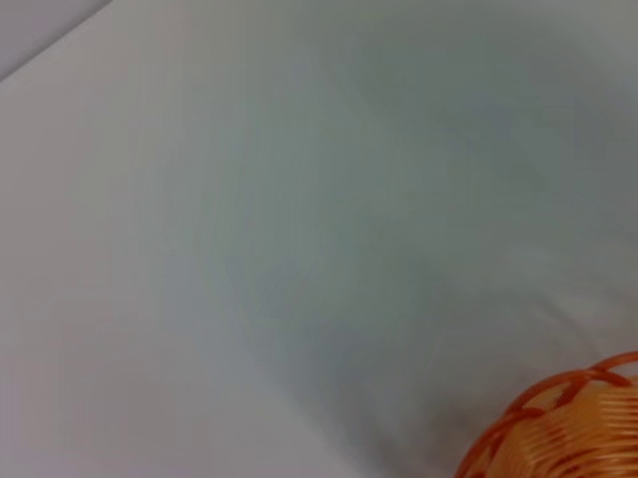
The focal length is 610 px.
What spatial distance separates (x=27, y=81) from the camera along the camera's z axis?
0.270 m

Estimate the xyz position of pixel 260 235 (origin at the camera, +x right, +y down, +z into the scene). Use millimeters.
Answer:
(-20, -3, 239)

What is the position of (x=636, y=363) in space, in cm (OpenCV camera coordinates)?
(11.3, 4.3, 21.4)

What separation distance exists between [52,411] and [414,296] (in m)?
0.138

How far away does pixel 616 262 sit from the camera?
229mm

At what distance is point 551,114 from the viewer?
251 millimetres

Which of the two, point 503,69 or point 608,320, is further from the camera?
point 503,69

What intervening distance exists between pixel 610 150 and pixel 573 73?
0.038 m

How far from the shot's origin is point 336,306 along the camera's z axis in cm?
22.8

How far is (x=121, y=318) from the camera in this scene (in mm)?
231

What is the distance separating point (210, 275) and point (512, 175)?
4.94 inches

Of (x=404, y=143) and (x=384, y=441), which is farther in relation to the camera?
(x=404, y=143)

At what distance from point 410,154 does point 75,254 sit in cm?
14.0

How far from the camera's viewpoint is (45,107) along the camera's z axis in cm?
26.5

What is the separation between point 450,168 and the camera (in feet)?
0.804

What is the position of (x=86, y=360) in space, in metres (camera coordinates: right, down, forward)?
(-0.083, 0.044, 0.226)

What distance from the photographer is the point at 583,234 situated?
23.3 centimetres

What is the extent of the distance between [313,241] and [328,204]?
0.017m

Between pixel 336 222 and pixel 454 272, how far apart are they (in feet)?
0.161

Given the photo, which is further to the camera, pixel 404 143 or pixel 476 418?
pixel 404 143

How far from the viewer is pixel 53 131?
0.854ft
